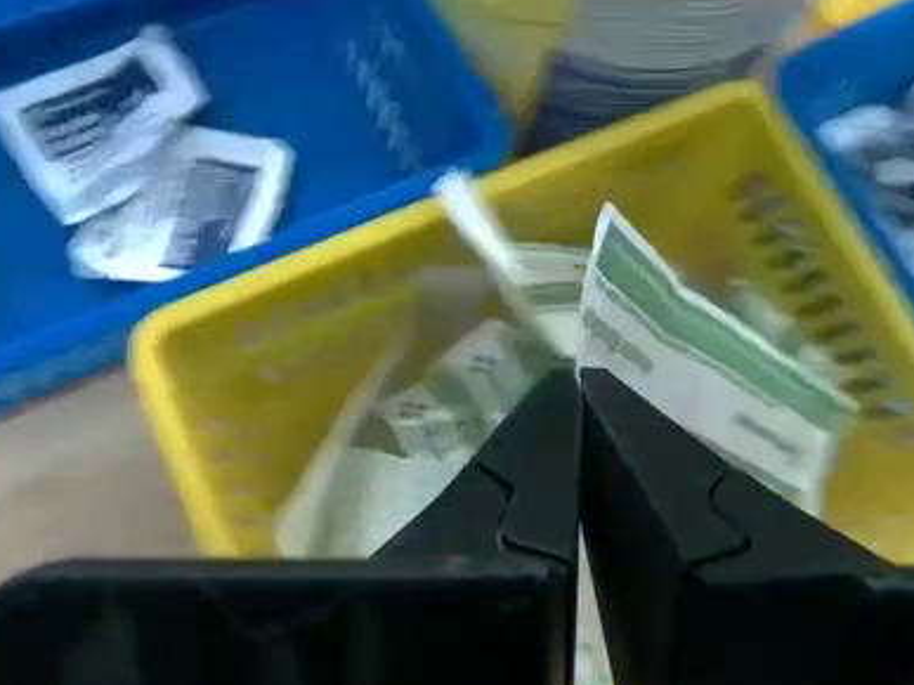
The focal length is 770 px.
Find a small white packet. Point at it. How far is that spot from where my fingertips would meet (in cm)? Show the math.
Where the fingertips would meet: pixel (574, 413), depth ≈ 11.0 cm
Small white packet: pixel (86, 119), depth ≈ 20.9 cm
Ahead = object depth - fingertip depth = 20.9 - 11.0 = 9.9 cm
Right of the fingertips ≈ -12.5 cm
Down from the fingertips ≈ -6.3 cm
Distance = √(ahead² + right² + down²) = √(9.9² + (-12.5)² + (-6.3)²) = 17.1 cm
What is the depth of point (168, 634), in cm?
3.5
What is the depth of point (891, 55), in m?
0.213
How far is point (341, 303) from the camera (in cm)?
17.0
